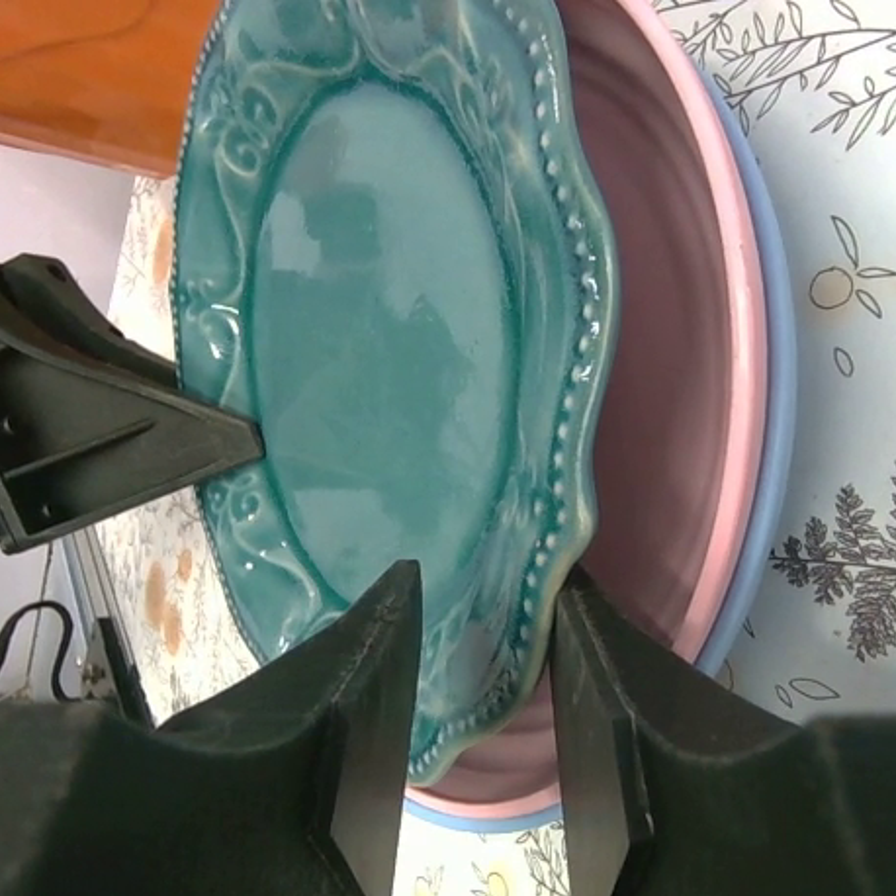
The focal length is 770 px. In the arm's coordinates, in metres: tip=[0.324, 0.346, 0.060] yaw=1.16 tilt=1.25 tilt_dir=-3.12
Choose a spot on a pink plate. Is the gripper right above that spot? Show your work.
Pink plate: at (677, 445)
Spot straight below the gripper: (492, 577)
Gap right in the picture ≈ 0.027 m
Gap up in the picture ≈ 0.026 m
Picture right, in the arm's axes = (cos(yaw), sin(yaw)) = (cos(1.16), sin(1.16)) = (0.399, 0.917)
Picture up, in the arm's axes = (-sin(yaw), cos(yaw)) = (-0.917, 0.399)
Move = gap right × picture right + gap up × picture up = 0.027 × (0.399, 0.917) + 0.026 × (-0.917, 0.399) = (-0.013, 0.035) m
Goal = tip + move = (0.324, 0.346) + (-0.013, 0.035) = (0.311, 0.381) m
Distance to move = √((-0.013)² + 0.035²) = 0.037 m
Lined up (within 0.02 m)? 0.037 ≥ 0.02, so no
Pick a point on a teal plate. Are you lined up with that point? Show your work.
Teal plate: at (396, 292)
Spot straight below the gripper: (492, 577)
Gap right in the picture ≈ -0.039 m
Gap up in the picture ≈ 0.071 m
Picture right, in the arm's axes = (cos(yaw), sin(yaw)) = (cos(1.16), sin(1.16)) = (0.399, 0.917)
Picture up, in the arm's axes = (-sin(yaw), cos(yaw)) = (-0.917, 0.399)
Move = gap right × picture right + gap up × picture up = -0.039 × (0.399, 0.917) + 0.071 × (-0.917, 0.399) = (-0.081, -0.007) m
Goal = tip + move = (0.324, 0.346) + (-0.081, -0.007) = (0.243, 0.339) m
Distance to move = √((-0.081)² + (-0.007)²) = 0.081 m
Lined up (within 0.02 m)? 0.081 ≥ 0.02, so no
